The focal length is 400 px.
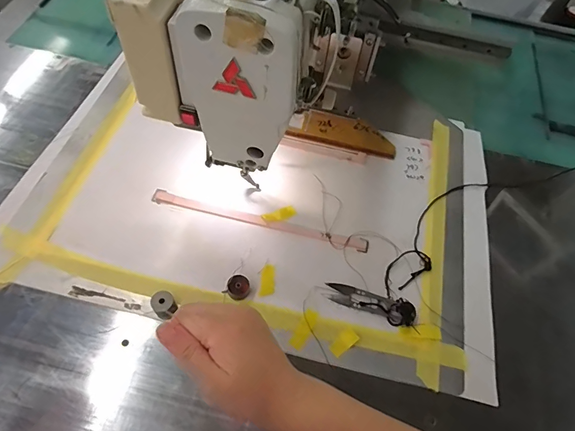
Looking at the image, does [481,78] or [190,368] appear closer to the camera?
[190,368]

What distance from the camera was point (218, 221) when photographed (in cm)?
50.4

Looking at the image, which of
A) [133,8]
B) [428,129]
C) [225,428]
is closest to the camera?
[133,8]

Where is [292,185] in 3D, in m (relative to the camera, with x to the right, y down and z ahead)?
(0.006, -0.039, 0.528)

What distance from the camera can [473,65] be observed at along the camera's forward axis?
0.648 metres

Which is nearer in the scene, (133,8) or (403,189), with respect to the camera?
(133,8)

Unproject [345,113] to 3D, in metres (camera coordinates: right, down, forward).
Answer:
(0.087, -0.152, 0.593)

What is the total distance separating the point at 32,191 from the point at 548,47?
88.7cm

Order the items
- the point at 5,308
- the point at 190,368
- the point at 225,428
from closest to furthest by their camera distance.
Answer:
the point at 190,368 < the point at 225,428 < the point at 5,308

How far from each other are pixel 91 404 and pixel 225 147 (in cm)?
28.7

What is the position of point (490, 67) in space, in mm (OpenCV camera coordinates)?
(330, -241, 650)

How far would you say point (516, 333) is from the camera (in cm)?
46.8

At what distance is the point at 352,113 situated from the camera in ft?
1.946

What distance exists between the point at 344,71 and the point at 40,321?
19.69 inches

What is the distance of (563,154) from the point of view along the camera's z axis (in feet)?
1.989

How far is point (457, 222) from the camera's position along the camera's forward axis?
51.9cm

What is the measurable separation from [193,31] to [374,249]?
313 millimetres

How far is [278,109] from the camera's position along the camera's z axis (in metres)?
0.354

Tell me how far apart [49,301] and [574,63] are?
916 mm

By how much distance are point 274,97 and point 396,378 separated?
1.001 ft

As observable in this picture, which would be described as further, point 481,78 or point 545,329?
point 481,78

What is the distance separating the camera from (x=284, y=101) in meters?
0.348

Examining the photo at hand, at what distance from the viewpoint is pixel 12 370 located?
1.294ft
